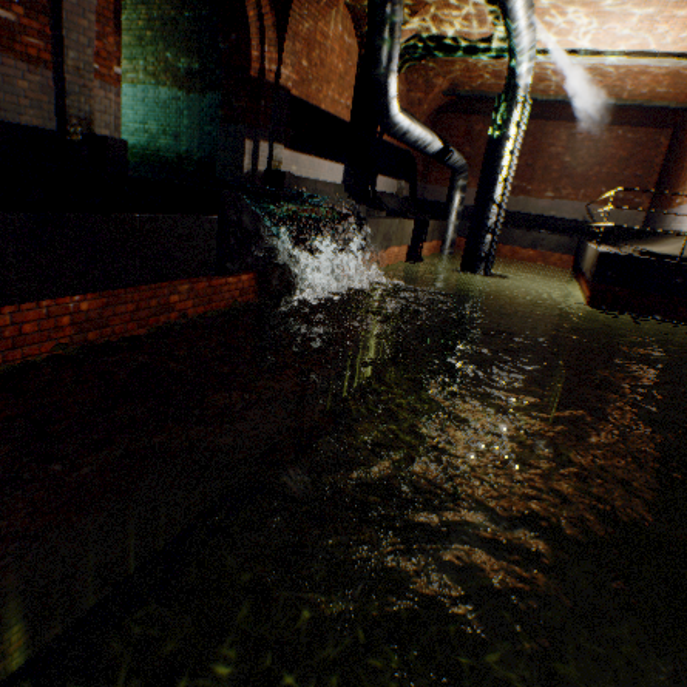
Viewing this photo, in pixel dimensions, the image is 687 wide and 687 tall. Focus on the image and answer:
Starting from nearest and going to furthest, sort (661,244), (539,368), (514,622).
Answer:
(514,622) < (661,244) < (539,368)

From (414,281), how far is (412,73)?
285 inches

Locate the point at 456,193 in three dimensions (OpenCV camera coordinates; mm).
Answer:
(4070, -5408, 18234)

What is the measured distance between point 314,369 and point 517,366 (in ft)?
37.1

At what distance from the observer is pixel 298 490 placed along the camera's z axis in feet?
28.8

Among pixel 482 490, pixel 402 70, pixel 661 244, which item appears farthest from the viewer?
pixel 402 70

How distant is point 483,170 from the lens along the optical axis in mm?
13355

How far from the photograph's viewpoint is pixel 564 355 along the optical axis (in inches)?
521

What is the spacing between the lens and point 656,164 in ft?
66.9

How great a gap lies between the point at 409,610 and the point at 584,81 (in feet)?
52.7

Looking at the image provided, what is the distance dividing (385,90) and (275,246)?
410cm

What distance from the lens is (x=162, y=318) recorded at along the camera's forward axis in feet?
17.7

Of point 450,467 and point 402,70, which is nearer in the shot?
point 450,467

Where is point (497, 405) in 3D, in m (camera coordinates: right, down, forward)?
(4.62, 1.87, 14.90)

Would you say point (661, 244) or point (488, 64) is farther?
point (488, 64)

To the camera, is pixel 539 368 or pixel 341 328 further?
pixel 539 368

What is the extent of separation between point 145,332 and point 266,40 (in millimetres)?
7130

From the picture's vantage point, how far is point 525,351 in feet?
68.4

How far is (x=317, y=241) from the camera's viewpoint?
898 cm

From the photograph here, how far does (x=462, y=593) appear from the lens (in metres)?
7.88

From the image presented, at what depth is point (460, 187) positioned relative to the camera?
59.8 feet

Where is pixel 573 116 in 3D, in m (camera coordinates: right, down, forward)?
(9.29, -9.16, 20.58)

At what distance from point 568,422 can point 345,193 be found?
8.59 m
